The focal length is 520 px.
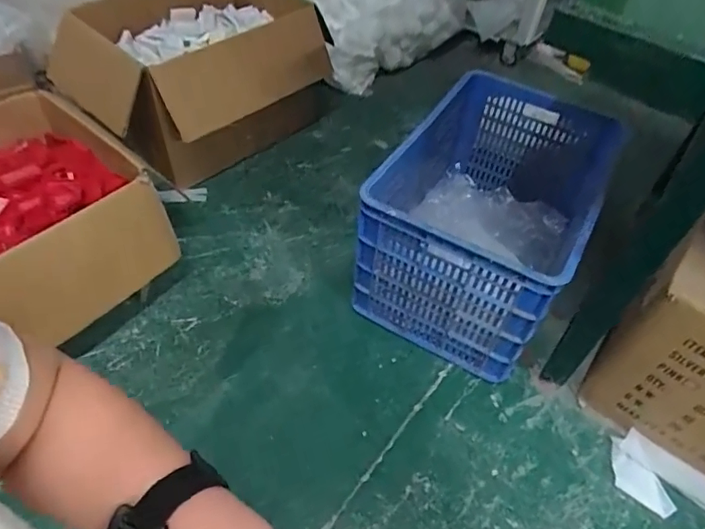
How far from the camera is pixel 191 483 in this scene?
296 millimetres

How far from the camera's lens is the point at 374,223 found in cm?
103.8

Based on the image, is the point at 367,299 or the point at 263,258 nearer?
the point at 367,299

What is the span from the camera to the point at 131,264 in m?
1.072

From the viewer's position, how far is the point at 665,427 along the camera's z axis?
1043mm

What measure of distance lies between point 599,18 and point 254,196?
44.63 inches

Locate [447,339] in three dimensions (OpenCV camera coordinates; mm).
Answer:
(216, 170, 1169)

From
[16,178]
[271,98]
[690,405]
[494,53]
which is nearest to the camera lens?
[690,405]

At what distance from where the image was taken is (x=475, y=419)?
3.680ft

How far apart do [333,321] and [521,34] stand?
154.7cm

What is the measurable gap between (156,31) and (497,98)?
43.13 inches

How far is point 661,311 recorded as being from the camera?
0.890 metres

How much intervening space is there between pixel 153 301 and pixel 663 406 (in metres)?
1.134

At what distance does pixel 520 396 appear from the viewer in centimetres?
115.6

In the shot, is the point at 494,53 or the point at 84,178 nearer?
the point at 84,178

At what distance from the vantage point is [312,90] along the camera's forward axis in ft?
6.056

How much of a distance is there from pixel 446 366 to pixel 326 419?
30.9 cm

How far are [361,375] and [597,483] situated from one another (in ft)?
1.735

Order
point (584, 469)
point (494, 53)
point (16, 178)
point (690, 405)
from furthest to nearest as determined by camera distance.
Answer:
point (494, 53)
point (16, 178)
point (584, 469)
point (690, 405)

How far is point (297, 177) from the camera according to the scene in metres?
1.684

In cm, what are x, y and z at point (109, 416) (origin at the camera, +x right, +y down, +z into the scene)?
(-15.2, 9.5, 32.2)

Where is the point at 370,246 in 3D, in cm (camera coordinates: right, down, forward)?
(3.8, -3.8, 109.5)

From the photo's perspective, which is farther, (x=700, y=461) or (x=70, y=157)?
(x=70, y=157)
